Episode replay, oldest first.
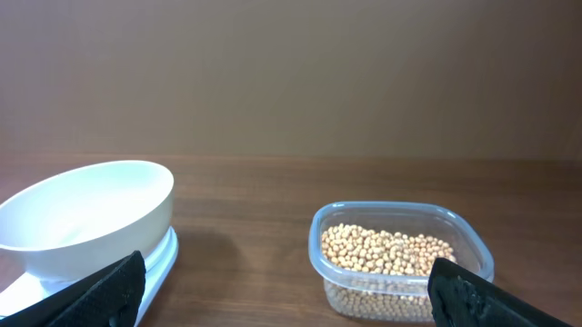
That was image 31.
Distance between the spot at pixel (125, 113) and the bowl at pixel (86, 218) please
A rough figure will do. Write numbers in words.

three hundred forty-three millimetres

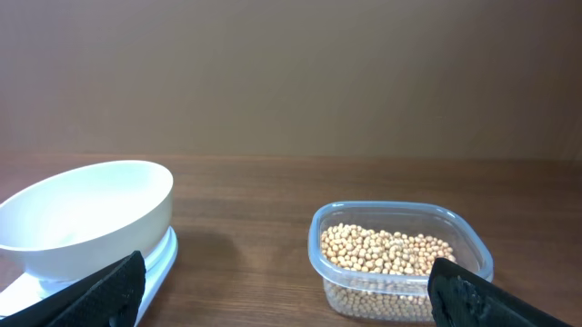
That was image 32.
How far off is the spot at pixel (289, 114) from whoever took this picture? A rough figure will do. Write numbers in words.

six hundred four millimetres

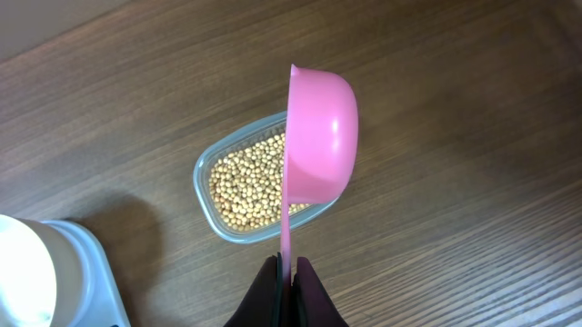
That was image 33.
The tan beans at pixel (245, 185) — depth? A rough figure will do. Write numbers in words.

three hundred thirty-six millimetres

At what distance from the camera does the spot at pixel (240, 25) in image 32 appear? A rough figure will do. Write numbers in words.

five hundred thirty-eight millimetres

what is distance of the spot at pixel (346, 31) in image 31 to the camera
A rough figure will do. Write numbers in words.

five hundred twenty-six millimetres

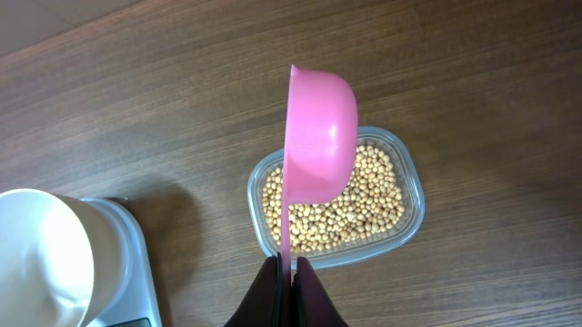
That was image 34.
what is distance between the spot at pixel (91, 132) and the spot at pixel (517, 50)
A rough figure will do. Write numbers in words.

five hundred fifty-five millimetres

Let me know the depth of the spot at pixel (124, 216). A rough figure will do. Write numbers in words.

three hundred sixty-three millimetres

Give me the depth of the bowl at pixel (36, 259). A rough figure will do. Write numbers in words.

three hundred fifty-one millimetres

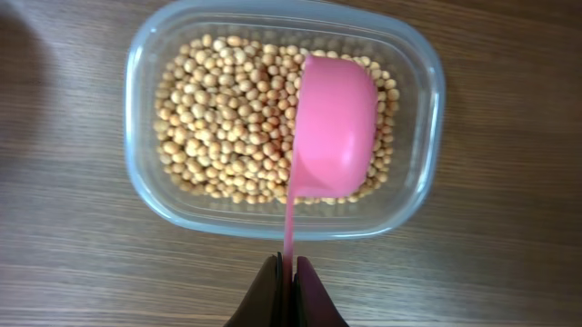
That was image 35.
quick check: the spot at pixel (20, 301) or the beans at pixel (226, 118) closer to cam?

the beans at pixel (226, 118)

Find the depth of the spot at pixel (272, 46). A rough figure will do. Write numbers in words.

one hundred sixty-four millimetres

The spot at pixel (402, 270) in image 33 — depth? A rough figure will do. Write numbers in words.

three hundred sixty-three millimetres

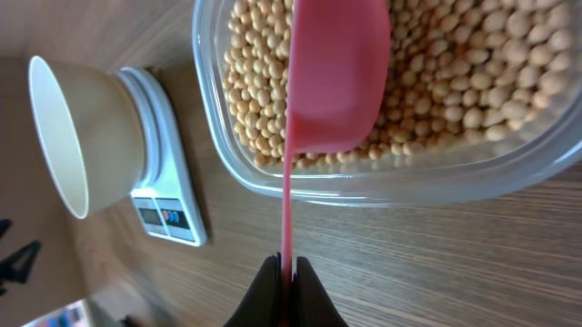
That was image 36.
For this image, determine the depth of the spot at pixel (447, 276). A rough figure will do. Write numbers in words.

one hundred seventy millimetres

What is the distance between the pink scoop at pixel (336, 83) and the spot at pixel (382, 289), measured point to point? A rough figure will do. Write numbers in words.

one hundred fifty-seven millimetres

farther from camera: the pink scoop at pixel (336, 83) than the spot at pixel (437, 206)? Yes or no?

no

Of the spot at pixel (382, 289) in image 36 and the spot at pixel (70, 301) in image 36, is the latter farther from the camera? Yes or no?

yes

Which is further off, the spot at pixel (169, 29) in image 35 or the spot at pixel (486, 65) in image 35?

the spot at pixel (486, 65) in image 35

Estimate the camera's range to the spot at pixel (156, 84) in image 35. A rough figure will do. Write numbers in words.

one hundred forty-nine millimetres

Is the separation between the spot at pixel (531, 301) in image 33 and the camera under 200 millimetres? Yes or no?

no

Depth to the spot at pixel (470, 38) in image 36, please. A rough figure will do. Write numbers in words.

one hundred six millimetres

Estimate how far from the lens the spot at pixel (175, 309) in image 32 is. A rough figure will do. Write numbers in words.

two hundred ninety-nine millimetres

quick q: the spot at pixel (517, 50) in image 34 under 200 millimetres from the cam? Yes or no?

no

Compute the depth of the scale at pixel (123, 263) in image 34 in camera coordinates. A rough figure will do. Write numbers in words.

three hundred thirty-three millimetres

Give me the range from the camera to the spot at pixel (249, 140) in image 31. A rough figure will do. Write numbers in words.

six hundred thirty-six millimetres

